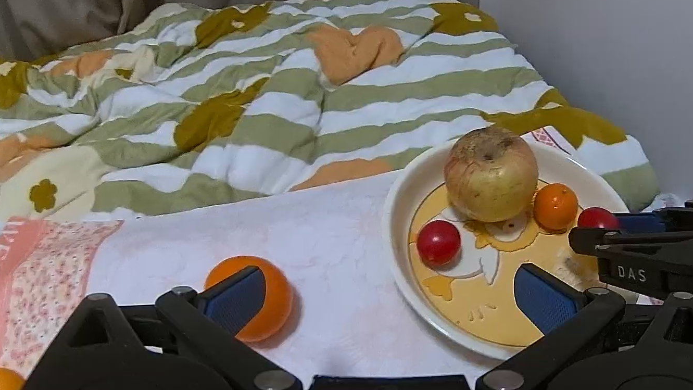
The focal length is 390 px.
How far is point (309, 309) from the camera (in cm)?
25.3
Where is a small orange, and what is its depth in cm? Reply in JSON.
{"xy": [272, 317], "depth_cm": 22.2}
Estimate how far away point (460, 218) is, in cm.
30.4
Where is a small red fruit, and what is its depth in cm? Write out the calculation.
Location: (437, 241)
Endpoints: (422, 258), (454, 226)
Apparent size = sqrt((454 - 422)^2 + (258 - 226)^2) = 45 px
Physical size: about 3.2 cm
Distance = focal length * physical size / apparent size = 390 * 3.2 / 45 = 27.7 cm
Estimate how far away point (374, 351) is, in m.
0.235
